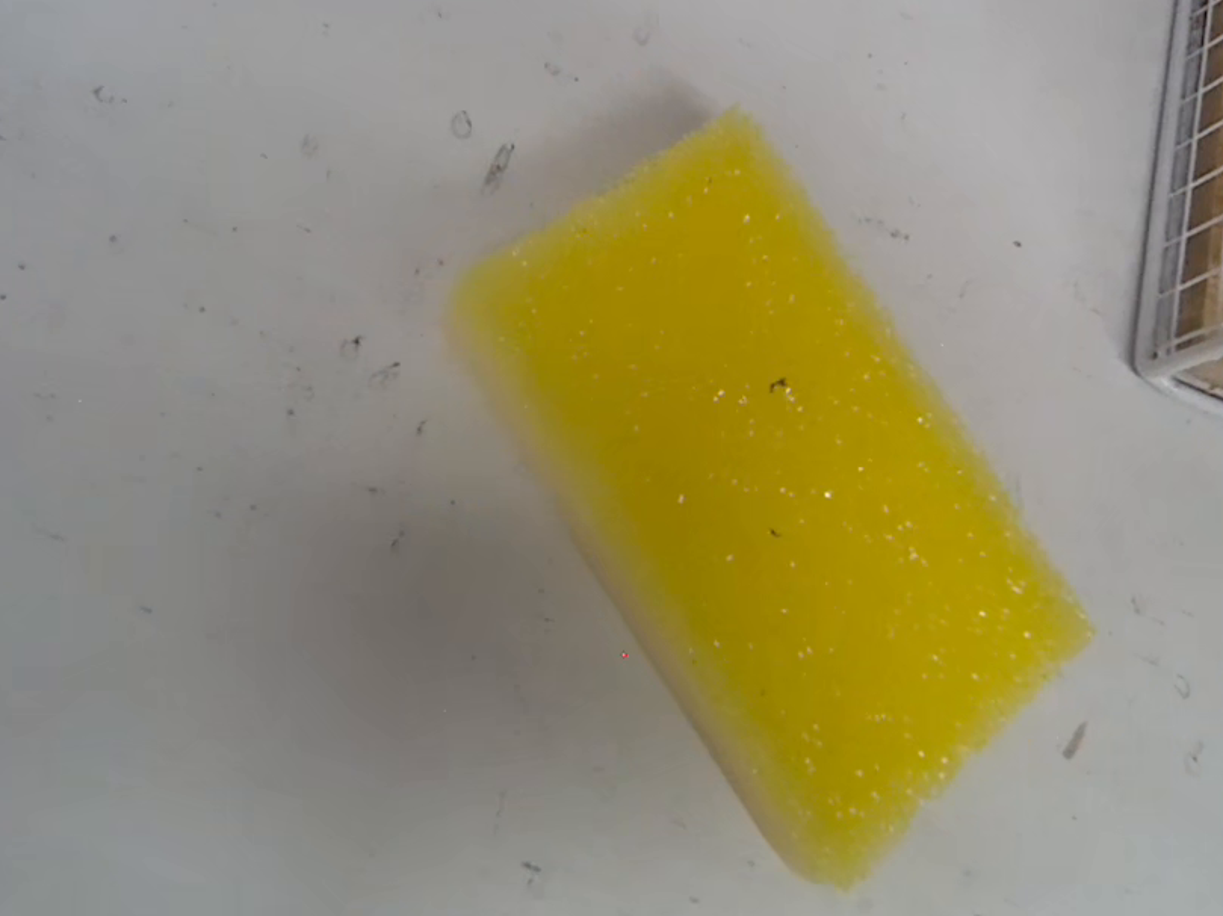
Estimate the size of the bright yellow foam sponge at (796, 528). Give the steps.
Real size ≈ 11.3 cm
Edge pixels: (585, 204), (955, 771)
Size in the image = √((955 - 585)² + (771 - 204)²) = 677 px
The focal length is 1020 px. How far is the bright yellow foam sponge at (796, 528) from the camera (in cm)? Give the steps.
Distance from the camera = focal length × real size / size in the image = 1020 × 11.3 / 677 = 17.0 cm
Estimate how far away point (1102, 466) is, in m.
0.225
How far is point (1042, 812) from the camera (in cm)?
20.2
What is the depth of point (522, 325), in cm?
17.3
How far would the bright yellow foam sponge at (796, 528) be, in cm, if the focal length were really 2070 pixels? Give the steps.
Distance from the camera = focal length × real size / size in the image = 2070 × 11.3 / 677 = 34.6 cm
